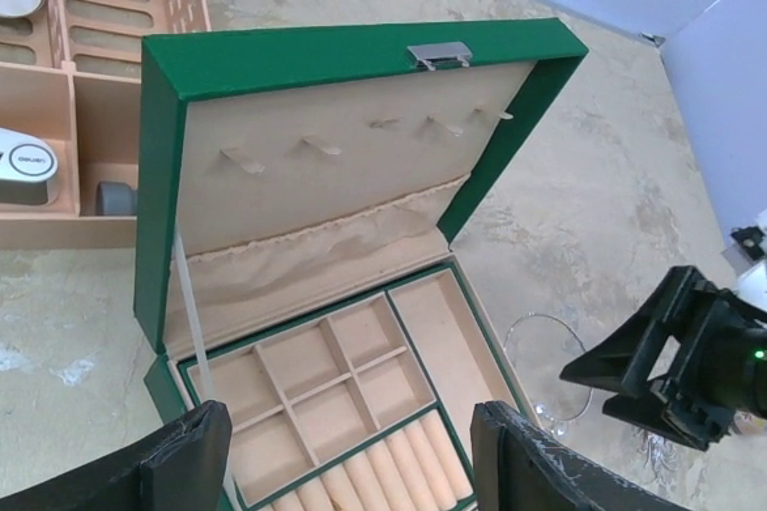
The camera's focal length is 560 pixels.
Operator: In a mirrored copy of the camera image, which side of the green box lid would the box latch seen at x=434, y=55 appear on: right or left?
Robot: left
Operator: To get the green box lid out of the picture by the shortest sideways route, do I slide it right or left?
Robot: left
